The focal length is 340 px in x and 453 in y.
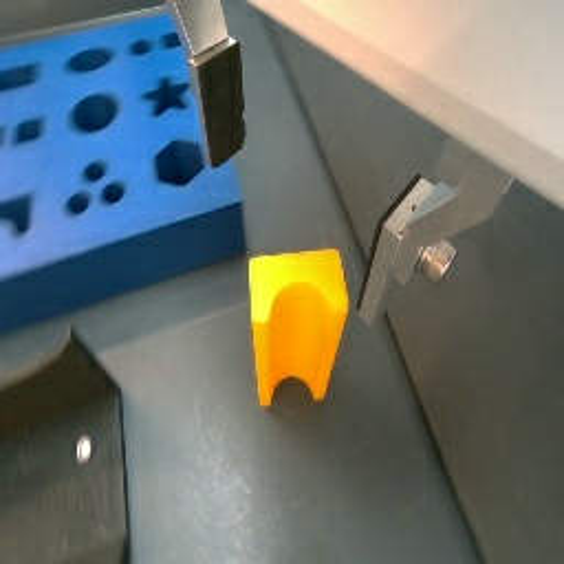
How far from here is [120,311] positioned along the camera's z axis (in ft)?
0.919

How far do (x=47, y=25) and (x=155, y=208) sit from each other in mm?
357

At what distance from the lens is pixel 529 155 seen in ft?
0.205

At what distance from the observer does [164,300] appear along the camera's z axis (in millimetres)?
284

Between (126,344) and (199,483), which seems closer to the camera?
(199,483)

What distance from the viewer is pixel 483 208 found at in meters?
0.086

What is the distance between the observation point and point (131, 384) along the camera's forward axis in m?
0.255

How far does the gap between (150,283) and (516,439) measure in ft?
0.886

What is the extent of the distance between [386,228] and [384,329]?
17.7cm

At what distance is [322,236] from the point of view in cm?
31.1

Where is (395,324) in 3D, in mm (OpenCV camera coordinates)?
(92, 25, 263)

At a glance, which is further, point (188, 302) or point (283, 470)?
point (188, 302)

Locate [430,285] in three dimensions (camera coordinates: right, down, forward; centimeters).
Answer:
(11.2, 0.2, 24.7)

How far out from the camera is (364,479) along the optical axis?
22.8cm

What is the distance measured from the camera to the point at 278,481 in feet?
0.747

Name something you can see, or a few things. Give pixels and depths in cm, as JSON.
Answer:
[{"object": "board", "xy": [100, 232], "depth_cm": 25.1}]

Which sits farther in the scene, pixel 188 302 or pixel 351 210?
pixel 351 210

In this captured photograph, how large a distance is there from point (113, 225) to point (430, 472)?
0.849 ft
